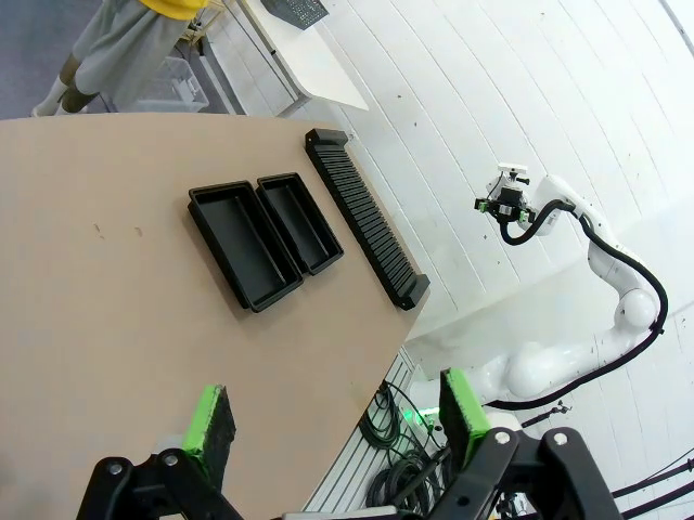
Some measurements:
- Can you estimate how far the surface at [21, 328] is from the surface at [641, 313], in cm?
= 107.4
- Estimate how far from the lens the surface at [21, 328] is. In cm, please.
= 26.8
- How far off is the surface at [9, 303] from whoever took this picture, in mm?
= 266
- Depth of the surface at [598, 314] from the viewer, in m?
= 1.753
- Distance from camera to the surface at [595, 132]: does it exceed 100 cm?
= Yes
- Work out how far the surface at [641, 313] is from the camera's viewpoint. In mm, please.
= 713
